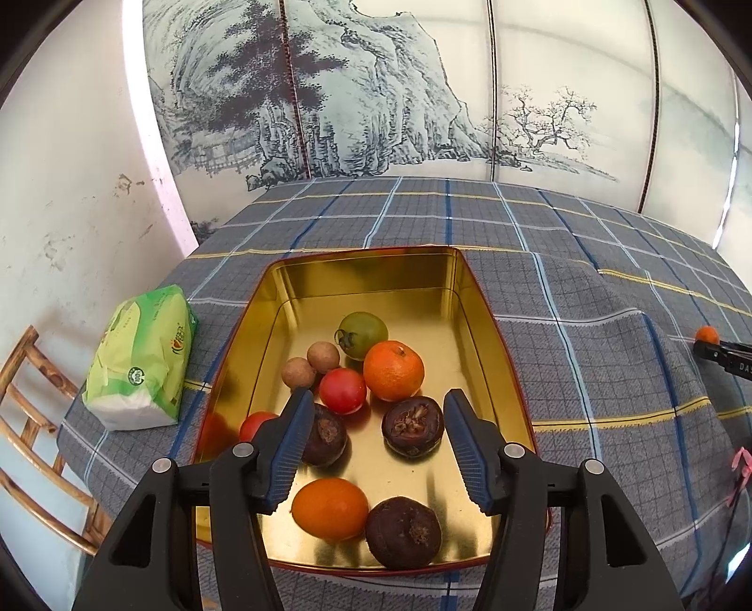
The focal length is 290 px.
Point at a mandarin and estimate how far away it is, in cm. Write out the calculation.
Pixel: (394, 370)
Opposite edges: (365, 356), (420, 387)
Size in pixels = sqrt((420 - 365)**2 + (387 - 356)**2) = 63 px
Real size ~ 4.1 cm
Distance from the camera = focal length * real size / size in pixels = 290 * 4.1 / 63 = 18.9 cm
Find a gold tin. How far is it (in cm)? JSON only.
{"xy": [362, 277], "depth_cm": 27.0}
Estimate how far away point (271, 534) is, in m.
0.129
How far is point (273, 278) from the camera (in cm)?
25.3
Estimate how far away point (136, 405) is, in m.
0.158
